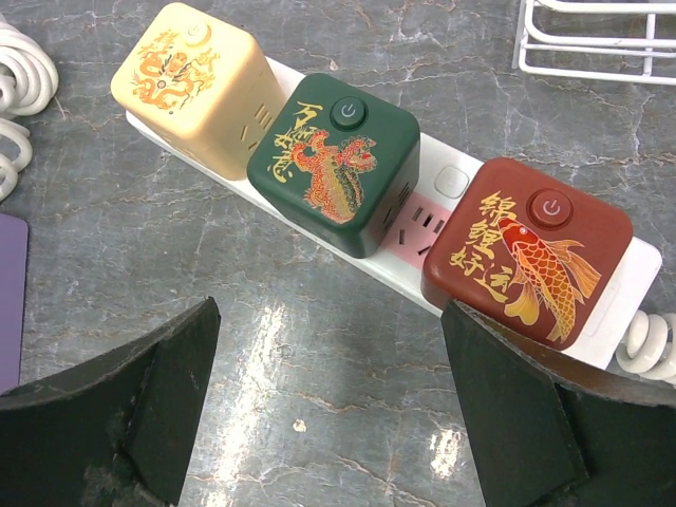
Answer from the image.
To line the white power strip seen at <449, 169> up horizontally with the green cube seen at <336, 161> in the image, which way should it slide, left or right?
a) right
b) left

b) left

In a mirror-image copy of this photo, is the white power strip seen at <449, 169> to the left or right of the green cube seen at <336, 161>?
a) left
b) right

a) left

